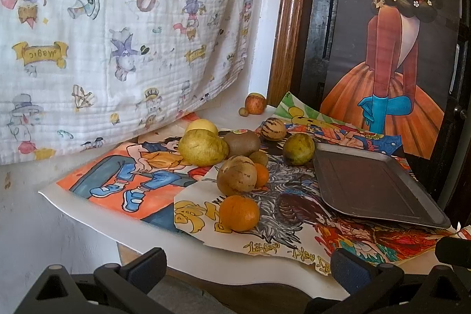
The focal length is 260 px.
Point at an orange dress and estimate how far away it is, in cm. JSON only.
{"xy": [374, 76], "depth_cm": 91.5}
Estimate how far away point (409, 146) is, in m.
1.008
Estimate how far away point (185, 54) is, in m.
0.408
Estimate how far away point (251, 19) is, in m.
0.696
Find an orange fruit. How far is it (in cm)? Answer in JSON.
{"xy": [239, 213], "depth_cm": 22.9}
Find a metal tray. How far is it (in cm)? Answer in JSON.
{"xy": [361, 184], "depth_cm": 39.9}
